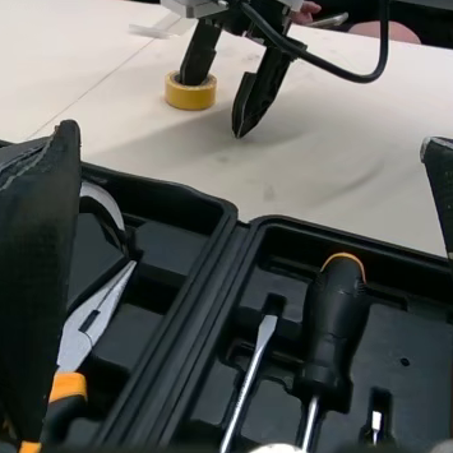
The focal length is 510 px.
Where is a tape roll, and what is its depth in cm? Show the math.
Pixel: (185, 97)
Edge pixels: (165, 89), (215, 94)
Apparent span = √((215 − 165)² + (94 − 89)²) = 50 px
Real span ≈ 4.8 cm
Distance from the camera = focal length × real span / apparent span = 510 × 4.8 / 50 = 49.0 cm
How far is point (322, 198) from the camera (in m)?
0.371
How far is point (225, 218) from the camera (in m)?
0.275
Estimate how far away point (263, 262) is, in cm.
27.6
